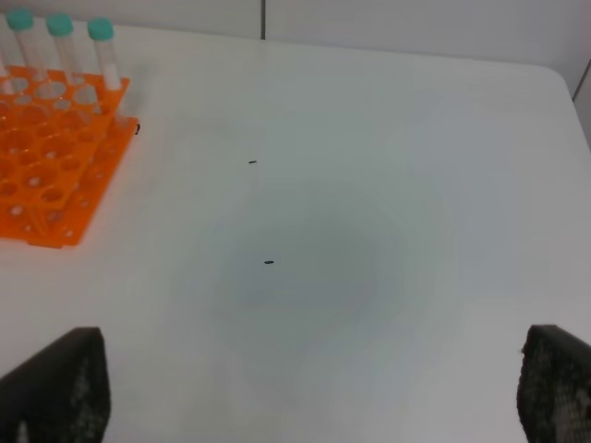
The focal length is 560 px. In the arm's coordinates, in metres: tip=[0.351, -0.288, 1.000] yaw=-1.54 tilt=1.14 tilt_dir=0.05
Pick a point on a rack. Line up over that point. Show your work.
Rack: pixel (46, 166)
Spot straight below the gripper: below the picture
Offset right in the picture ≈ -0.191 m
Offset up in the picture ≈ 0.272 m
Picture right, in the arm's axes = (cos(yaw), sin(yaw)) = (cos(-1.54), sin(-1.54)) = (0.031, -1.000)
Picture up, in the arm's axes = (-sin(yaw), cos(yaw)) = (1.000, 0.031)
Move = offset right · picture right + offset up · picture up = -0.191 · (0.031, -1.000) + 0.272 · (1.000, 0.031) = (0.266, 0.199) m
New position = tip + move = (0.351, -0.288) + (0.266, 0.199) = (0.617, -0.089) m
Distance to move = √(0.266² + 0.199²) = 0.332 m
Already lined up (within 0.02 m)? 0.332 ≥ 0.02, so no
